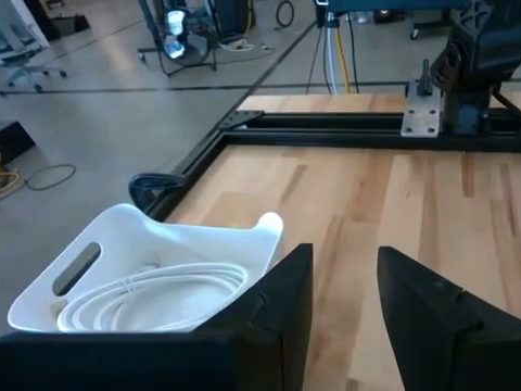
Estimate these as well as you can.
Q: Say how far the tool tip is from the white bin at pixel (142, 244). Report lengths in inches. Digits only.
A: 12.9
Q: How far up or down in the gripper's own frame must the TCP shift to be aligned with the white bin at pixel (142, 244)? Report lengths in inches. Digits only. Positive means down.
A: 4.7
